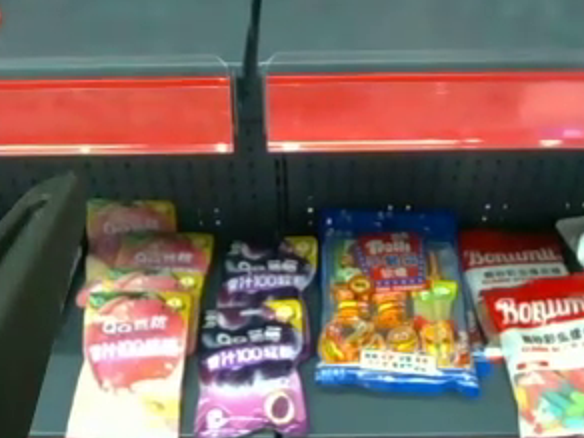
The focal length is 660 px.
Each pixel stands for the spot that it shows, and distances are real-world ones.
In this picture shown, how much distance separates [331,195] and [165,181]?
0.196 meters

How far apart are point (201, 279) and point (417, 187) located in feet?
0.879

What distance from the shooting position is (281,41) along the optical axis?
35.4 centimetres

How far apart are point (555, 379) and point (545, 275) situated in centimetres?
12.1

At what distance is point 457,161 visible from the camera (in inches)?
29.04

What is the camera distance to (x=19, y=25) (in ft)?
1.250

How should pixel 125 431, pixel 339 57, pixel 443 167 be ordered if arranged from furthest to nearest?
pixel 443 167 → pixel 125 431 → pixel 339 57

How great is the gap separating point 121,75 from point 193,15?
7.0 cm

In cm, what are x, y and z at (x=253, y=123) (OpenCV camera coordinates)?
(-2.2, -5.1, 35.5)

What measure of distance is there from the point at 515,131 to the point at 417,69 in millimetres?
61

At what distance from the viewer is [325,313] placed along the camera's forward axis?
66.7 cm

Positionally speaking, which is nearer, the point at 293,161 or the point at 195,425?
the point at 195,425

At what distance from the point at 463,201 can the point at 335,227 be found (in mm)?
156

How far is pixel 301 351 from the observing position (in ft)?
2.154

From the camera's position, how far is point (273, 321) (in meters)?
0.679

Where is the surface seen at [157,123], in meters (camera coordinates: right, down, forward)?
(-0.071, -0.050, 0.343)

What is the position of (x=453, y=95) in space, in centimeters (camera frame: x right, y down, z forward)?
(8.1, -6.2, 33.4)

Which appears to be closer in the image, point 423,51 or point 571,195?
point 423,51

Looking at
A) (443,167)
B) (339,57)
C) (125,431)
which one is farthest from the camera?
(443,167)

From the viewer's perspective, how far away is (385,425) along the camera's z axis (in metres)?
0.611

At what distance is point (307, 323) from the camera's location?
26.85 inches

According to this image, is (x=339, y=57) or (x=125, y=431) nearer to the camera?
(x=339, y=57)

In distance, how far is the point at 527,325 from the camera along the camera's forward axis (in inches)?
25.38
